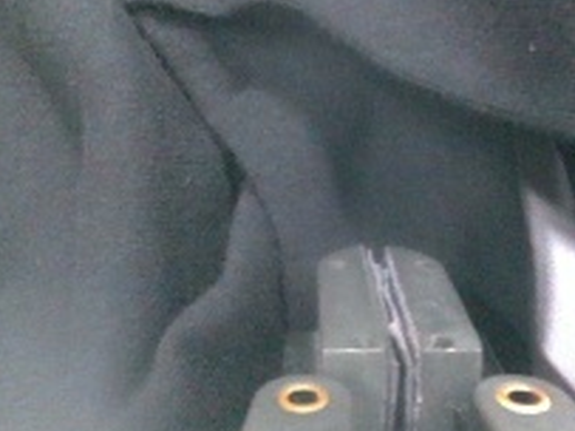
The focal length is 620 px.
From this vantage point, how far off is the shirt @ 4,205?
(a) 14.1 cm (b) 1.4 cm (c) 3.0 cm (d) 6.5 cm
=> a
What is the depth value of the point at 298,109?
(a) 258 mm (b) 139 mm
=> b
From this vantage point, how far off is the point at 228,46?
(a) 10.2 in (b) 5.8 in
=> b
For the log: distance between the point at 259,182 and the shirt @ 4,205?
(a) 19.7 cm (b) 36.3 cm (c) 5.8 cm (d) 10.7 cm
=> c
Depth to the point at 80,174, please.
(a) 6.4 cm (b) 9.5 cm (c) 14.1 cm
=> c
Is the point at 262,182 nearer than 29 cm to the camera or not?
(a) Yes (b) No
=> a
